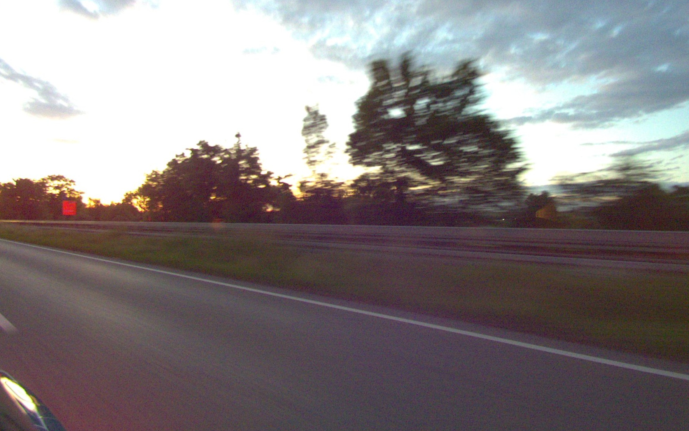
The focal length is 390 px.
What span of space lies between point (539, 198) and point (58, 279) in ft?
64.0

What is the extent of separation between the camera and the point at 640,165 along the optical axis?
54.9 ft

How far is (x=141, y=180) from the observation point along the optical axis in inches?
1780

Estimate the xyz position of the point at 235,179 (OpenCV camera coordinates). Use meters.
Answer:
(-9.55, -3.07, 33.90)

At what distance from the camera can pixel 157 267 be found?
36.0 ft

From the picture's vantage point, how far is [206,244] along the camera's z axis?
40.3 feet

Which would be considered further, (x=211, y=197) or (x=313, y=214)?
(x=211, y=197)

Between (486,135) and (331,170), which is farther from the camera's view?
(331,170)

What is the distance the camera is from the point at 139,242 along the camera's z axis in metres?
15.9

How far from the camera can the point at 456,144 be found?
20.1 m

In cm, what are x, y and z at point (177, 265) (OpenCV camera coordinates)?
(-469, 135, 1081)

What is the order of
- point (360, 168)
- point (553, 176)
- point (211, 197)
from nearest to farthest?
point (553, 176) → point (360, 168) → point (211, 197)

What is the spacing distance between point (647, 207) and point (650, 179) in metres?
1.61

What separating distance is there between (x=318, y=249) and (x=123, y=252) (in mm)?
7713

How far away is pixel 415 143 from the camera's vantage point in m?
21.5

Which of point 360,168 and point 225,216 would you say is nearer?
point 360,168

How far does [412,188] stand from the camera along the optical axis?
22.5 meters

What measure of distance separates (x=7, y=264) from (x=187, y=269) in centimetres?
707

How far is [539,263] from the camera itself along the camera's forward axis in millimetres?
7235

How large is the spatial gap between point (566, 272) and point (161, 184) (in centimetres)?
4646

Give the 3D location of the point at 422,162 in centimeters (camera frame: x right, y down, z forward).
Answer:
(457, -300, 2278)

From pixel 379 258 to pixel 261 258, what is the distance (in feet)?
10.6

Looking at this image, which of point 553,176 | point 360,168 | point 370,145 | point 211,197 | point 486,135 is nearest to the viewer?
point 553,176
